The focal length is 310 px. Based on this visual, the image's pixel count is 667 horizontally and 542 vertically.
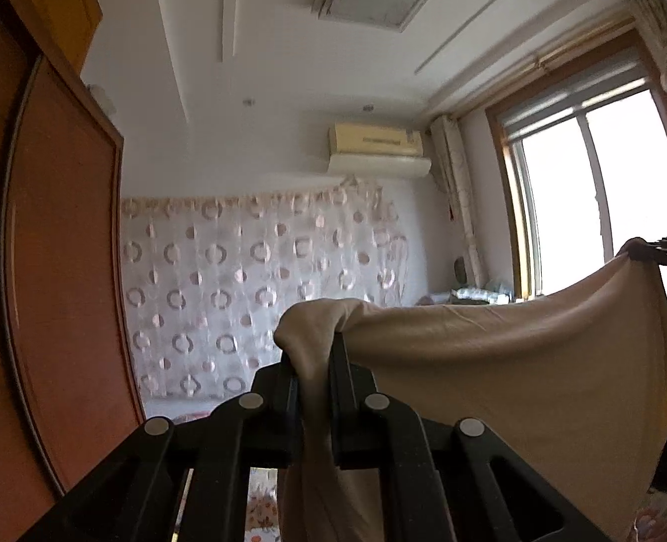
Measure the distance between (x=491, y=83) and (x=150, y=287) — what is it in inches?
107.35

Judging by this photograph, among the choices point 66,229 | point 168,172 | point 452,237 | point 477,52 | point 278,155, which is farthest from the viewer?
point 452,237

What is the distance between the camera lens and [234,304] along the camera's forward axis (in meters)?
1.97

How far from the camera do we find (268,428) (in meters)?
0.07

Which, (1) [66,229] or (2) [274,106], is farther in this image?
(2) [274,106]

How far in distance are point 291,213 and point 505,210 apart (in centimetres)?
154.8

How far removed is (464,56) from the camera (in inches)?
59.79

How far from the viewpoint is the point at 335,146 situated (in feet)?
6.81

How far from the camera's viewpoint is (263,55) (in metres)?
1.47

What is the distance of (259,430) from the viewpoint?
7.3 cm

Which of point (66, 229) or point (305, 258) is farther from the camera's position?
point (305, 258)

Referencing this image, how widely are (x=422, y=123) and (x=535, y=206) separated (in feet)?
3.87

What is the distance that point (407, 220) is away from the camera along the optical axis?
2404mm

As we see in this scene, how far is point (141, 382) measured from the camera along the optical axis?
5.690 ft

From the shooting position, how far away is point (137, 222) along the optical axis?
1.76m

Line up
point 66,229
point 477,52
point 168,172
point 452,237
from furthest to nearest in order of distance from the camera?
1. point 452,237
2. point 168,172
3. point 477,52
4. point 66,229

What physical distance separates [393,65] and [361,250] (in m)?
1.34

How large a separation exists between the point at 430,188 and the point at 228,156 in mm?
1645

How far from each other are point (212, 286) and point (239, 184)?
0.72 meters

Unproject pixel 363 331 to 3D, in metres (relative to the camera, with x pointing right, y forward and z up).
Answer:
(0.014, 0.141, -0.028)

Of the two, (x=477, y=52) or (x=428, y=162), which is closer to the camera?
(x=477, y=52)

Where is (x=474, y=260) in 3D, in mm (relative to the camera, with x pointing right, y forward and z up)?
(1073, 2187, 78)

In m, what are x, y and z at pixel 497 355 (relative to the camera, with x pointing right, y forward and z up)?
(0.084, 0.138, -0.043)
